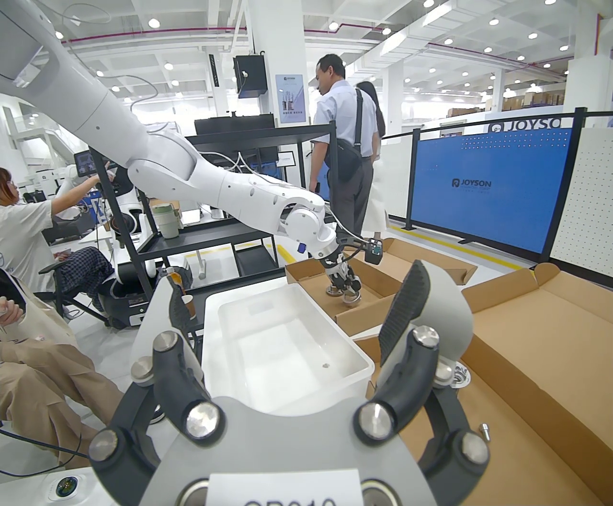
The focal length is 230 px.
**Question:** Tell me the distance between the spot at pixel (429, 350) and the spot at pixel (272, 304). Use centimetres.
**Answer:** 49.7 centimetres

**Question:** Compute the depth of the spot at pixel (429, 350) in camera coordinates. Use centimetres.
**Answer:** 7.3 centimetres

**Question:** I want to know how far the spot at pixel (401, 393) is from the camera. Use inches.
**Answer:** 2.5 inches

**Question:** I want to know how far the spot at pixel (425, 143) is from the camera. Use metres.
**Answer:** 2.513 metres

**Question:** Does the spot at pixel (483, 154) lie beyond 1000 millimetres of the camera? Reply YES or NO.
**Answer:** YES

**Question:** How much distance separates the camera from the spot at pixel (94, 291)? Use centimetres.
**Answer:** 137.7 centimetres

